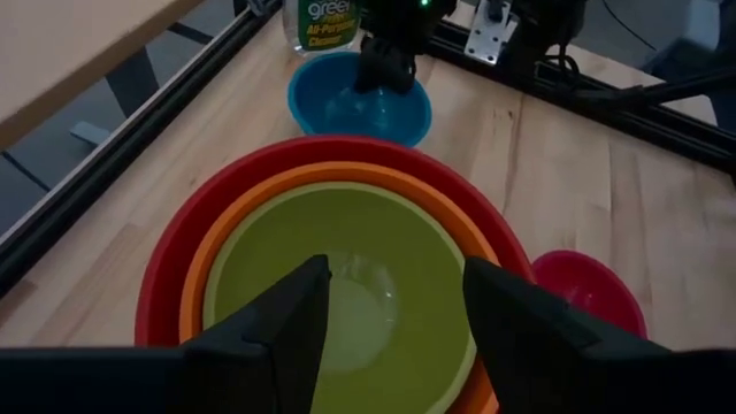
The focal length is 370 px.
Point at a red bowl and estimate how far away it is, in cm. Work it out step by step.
Pixel: (573, 276)
Opposite edges: (537, 259), (640, 310)
Apparent size = sqrt((640 - 537)**2 + (310 - 259)**2) = 115 px
Physical size ~ 10.1 cm
Distance from the camera = focal length * physical size / apparent size = 370 * 10.1 / 115 = 32.5 cm
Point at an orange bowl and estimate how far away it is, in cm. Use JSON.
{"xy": [363, 173], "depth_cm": 30.6}
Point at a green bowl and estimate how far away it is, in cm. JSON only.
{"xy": [399, 346], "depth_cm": 28.3}
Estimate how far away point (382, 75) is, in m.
0.347
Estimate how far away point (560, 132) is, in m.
0.521
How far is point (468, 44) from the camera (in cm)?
55.3
